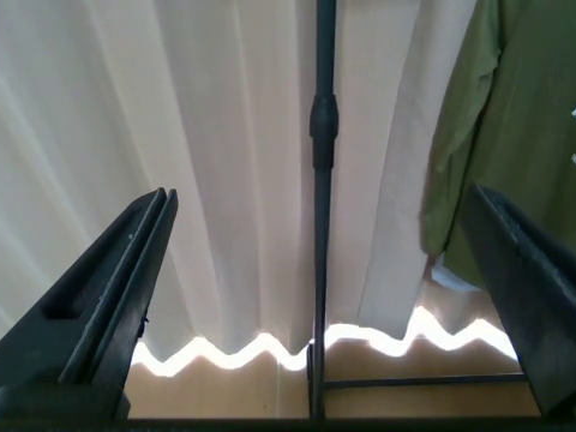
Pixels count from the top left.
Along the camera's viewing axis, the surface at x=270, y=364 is 112.2 cm out.
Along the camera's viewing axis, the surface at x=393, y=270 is 93.3 cm out.
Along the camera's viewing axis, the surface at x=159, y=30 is 56.1 cm out.
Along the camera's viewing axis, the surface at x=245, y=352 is 112.9 cm out.
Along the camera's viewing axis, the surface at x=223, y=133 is 67.0 cm out.
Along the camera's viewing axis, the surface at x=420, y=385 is 105.7 cm out.
